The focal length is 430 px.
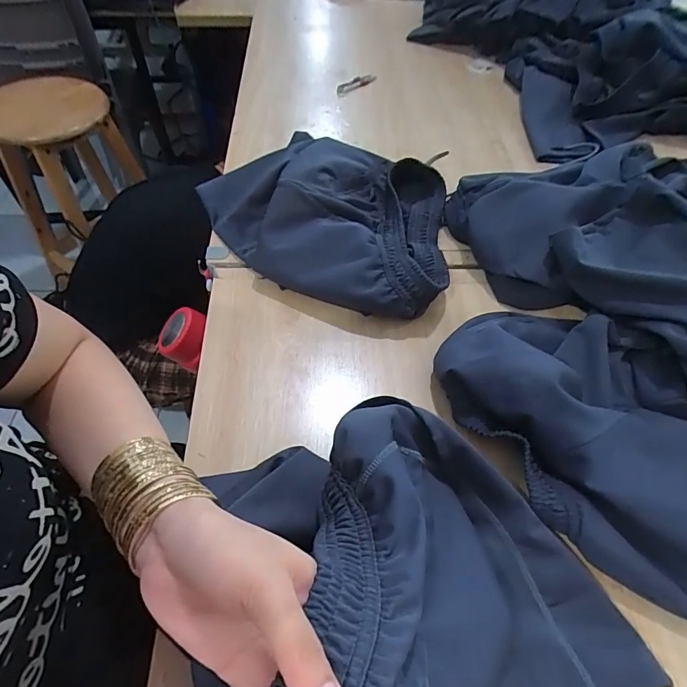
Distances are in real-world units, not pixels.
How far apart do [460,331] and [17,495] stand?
1.302 feet

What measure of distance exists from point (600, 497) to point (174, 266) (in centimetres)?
102.3

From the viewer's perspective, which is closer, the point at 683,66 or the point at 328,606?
the point at 328,606

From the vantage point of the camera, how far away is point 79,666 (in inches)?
12.15

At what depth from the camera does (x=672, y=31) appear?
701mm

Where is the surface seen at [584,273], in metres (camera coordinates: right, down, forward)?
(0.262, -0.077, 0.466)

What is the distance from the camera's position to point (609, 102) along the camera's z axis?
737mm

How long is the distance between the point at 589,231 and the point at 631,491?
1.022ft

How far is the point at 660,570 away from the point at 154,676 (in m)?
0.39

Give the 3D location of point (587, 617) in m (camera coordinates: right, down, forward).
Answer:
(0.186, 0.209, 0.328)

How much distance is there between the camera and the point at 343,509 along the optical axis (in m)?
0.27

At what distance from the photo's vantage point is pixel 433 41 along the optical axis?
971mm

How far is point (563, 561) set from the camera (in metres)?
0.34

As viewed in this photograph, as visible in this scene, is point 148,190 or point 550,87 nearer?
point 550,87

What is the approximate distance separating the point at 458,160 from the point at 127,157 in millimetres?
922

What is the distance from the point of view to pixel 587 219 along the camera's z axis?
53.2 centimetres

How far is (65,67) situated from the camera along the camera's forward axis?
117.3 centimetres

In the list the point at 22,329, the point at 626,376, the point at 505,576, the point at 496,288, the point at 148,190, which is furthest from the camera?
the point at 148,190

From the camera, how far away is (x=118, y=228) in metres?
1.06

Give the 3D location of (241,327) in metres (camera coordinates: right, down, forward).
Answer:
(-0.115, -0.018, 0.482)

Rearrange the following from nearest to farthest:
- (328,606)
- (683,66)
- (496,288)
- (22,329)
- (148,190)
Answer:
(328,606)
(22,329)
(496,288)
(683,66)
(148,190)

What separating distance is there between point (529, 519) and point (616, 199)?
0.42m

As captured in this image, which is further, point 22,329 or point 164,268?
point 164,268
